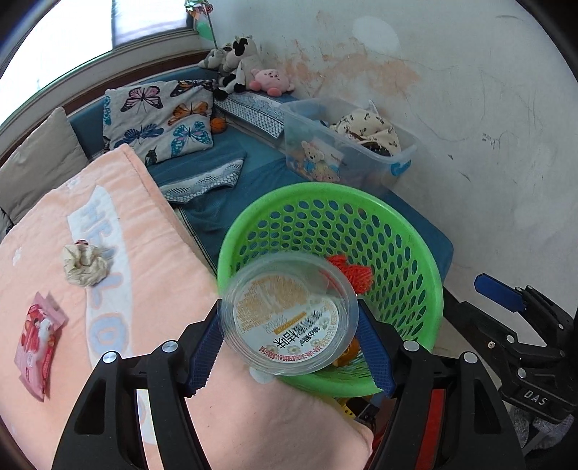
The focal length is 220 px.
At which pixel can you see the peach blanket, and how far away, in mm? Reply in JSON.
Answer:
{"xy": [152, 253], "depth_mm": 220}

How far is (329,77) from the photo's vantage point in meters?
0.728

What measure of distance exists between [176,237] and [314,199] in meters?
0.190

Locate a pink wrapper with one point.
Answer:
[38, 342]

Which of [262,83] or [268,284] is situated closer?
[268,284]

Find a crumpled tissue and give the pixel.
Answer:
[85, 264]

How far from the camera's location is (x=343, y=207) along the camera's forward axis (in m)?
0.320

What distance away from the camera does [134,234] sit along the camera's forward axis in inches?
9.23

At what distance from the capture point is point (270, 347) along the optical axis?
100 mm

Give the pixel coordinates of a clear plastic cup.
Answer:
(291,313)

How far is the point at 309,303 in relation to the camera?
0.113 m

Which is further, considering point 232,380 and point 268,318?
point 232,380

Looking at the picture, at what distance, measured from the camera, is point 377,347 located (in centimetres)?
7.9

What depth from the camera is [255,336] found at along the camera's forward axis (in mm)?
101

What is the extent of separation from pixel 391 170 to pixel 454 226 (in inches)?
14.89

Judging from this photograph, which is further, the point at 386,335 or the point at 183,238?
the point at 183,238

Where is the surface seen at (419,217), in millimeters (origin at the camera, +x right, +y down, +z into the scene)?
(500, -108, 738)

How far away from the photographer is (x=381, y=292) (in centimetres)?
34.4

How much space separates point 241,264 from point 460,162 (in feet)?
2.488

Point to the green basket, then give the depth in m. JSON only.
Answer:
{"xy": [430, 260], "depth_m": 0.255}

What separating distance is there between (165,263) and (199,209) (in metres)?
0.501

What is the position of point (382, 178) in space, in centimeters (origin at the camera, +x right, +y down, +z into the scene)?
(27.4, -19.7, 58.9)
